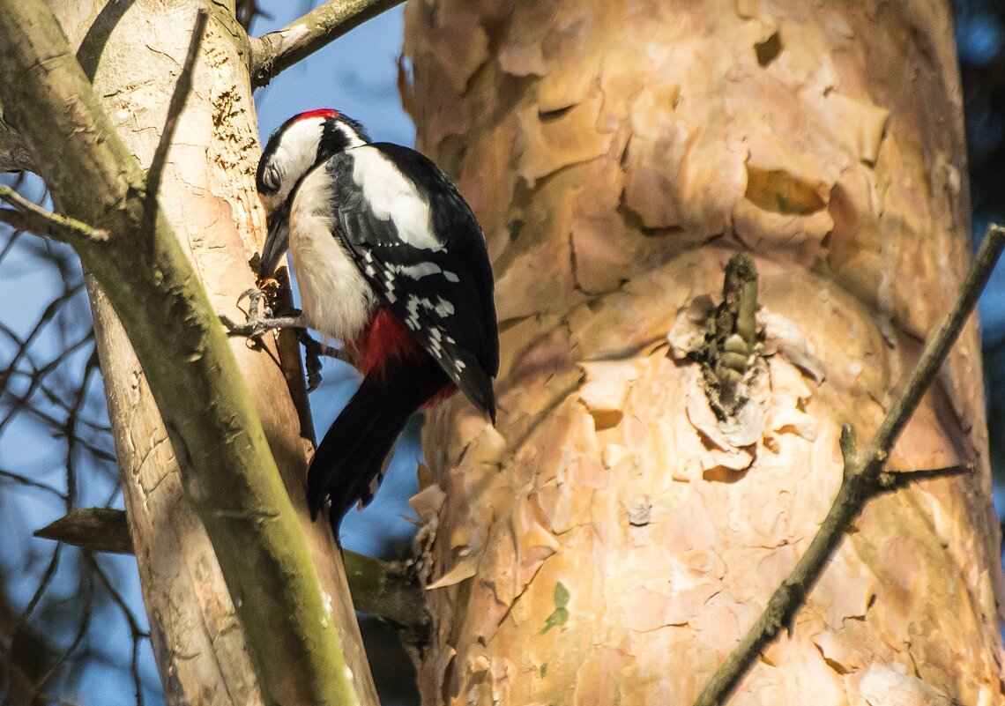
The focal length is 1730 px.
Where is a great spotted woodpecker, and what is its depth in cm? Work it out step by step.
Position in the image: (377, 287)
Opposite edges: (344, 115), (368, 501)
Span in pixels = sqrt((368 - 344)^2 + (501 - 115)^2) = 387 px
Real span ≈ 17.0 cm
Depth = focal length * real span / span in pixels = 1730 * 17.0 / 387 = 76.0 cm
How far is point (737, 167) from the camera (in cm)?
72.8
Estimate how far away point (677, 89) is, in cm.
74.6
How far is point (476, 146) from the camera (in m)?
0.809
